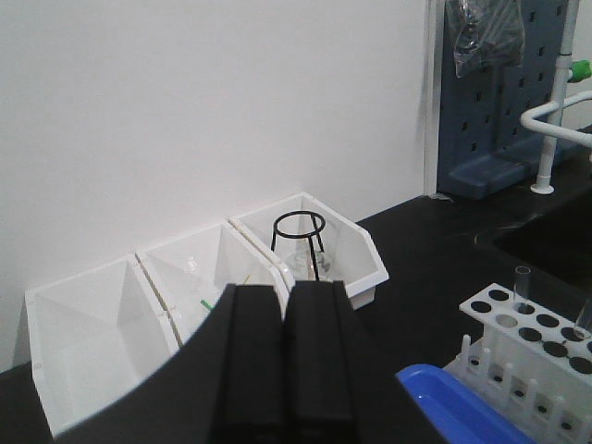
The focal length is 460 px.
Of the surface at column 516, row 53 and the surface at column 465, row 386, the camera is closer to the surface at column 465, row 386.
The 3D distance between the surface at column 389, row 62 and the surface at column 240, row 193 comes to 37.2 centimetres.
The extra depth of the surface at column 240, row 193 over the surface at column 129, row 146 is 12.2 centimetres.
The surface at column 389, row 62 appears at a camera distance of 85.7 centimetres.
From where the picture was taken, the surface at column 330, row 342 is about 9.1 centimetres away.
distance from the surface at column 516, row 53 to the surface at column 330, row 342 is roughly 95.2 centimetres
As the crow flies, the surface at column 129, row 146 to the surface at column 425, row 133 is 60.1 centimetres.
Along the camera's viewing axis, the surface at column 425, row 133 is 96.5 centimetres out.
